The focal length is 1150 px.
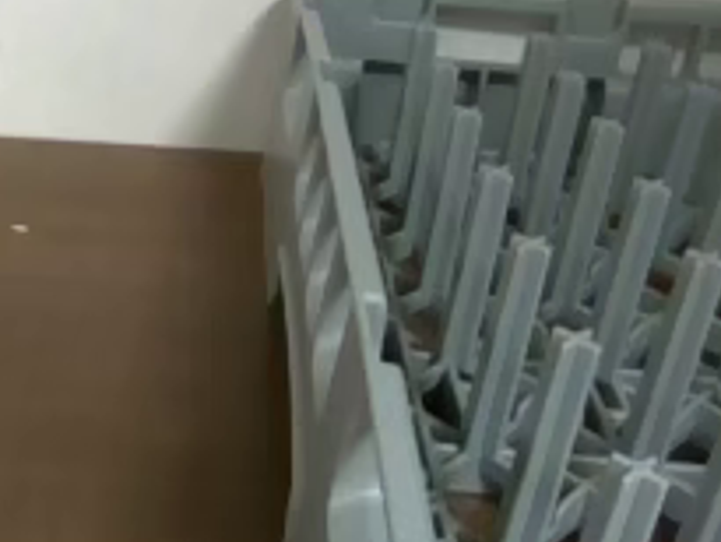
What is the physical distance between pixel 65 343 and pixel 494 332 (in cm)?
16.7

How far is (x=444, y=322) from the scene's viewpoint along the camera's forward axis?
47.0cm

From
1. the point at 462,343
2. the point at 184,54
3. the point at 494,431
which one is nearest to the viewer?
the point at 494,431

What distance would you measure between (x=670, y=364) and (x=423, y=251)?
139 millimetres

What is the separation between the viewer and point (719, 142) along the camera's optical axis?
61.2 centimetres

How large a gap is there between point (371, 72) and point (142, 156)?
5.08 inches

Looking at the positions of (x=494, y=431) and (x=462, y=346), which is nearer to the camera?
(x=494, y=431)

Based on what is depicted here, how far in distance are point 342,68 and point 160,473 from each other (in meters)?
0.234

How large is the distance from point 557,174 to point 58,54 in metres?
0.265

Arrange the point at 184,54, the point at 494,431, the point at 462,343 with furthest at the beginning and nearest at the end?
the point at 184,54 → the point at 462,343 → the point at 494,431

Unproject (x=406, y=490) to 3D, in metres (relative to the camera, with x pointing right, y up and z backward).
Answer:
(0.008, -0.043, -0.229)

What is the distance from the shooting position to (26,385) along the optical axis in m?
0.410

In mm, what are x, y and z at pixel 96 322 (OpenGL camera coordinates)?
(-108, -21, -456)

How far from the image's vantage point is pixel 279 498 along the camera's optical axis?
14.98 inches

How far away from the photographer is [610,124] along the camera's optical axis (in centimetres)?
57.6

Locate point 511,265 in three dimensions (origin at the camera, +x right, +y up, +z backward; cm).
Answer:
(4.7, 0.2, -38.6)

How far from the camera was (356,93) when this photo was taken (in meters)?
0.542

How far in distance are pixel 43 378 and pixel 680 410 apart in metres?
0.222

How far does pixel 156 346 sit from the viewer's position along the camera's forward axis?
0.447 m

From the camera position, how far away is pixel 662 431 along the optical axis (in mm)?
401

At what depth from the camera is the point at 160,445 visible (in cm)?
39.4

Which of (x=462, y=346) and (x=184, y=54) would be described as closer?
(x=462, y=346)
